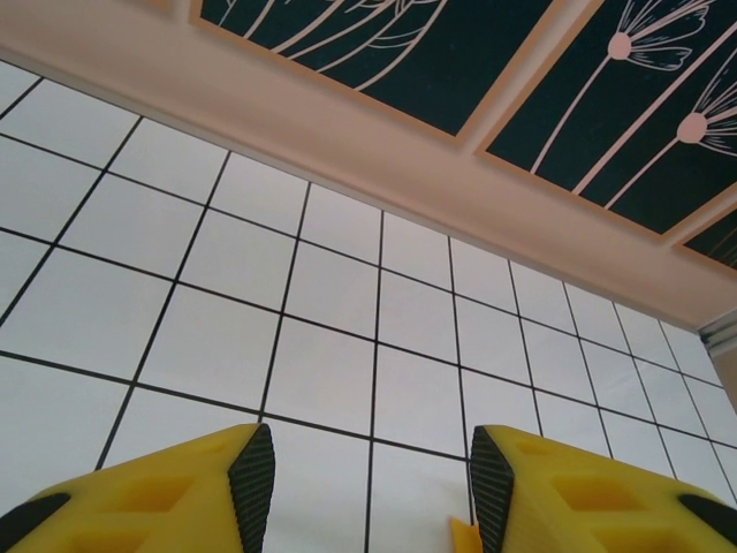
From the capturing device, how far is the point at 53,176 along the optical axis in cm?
41.4

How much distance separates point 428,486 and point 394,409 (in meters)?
0.072

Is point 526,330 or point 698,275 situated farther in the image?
point 698,275

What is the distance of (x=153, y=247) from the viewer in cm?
41.7

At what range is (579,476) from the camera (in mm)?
69

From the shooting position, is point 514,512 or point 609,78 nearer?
point 514,512

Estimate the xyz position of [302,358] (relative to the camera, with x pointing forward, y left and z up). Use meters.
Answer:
(0.416, 0.059, -0.073)

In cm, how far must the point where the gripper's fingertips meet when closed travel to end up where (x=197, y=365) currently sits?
31.3

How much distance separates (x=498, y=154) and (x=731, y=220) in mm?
358

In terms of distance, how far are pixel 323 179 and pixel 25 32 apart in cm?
34.7

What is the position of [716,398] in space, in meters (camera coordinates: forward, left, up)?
(0.677, -0.527, -0.178)

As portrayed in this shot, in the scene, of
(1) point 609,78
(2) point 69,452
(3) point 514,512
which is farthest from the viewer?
(1) point 609,78

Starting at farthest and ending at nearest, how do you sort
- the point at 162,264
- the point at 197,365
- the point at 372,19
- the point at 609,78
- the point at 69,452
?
the point at 609,78, the point at 372,19, the point at 162,264, the point at 197,365, the point at 69,452

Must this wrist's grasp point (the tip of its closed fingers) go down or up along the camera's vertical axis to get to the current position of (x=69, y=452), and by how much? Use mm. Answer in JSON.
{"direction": "down", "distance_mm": 81}

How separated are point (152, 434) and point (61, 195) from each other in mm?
237

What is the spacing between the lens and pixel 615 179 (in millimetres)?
584

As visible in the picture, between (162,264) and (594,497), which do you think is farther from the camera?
(162,264)

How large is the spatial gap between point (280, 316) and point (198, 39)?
1.005 feet

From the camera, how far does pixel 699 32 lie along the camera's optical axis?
447mm

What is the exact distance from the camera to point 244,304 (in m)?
0.422

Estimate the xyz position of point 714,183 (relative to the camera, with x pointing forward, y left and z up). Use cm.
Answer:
(58.2, -45.0, 12.3)

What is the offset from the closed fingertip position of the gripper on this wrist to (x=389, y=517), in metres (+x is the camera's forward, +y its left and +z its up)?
(0.272, -0.018, -0.159)

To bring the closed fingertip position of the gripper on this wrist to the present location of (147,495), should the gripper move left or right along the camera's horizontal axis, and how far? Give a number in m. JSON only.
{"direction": "left", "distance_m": 0.035}

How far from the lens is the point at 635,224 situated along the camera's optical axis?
2.098ft

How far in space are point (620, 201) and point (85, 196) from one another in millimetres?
633

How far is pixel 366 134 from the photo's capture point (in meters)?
0.551

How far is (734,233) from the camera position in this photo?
0.646 metres
